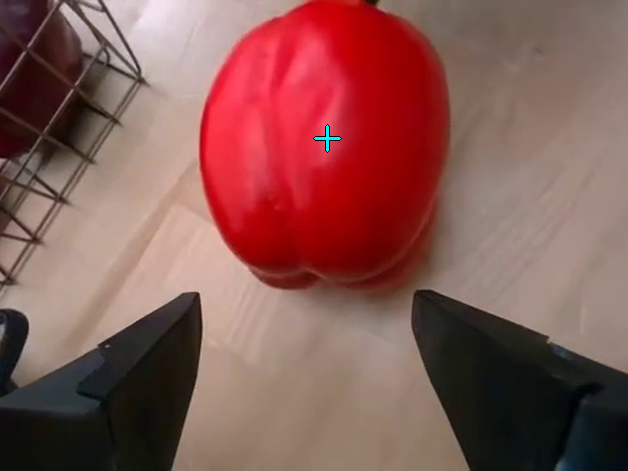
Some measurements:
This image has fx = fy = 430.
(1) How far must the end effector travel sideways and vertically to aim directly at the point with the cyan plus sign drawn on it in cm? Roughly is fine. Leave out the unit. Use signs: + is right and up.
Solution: [1, 4]
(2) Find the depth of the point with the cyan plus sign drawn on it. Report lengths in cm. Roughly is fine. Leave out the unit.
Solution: 10
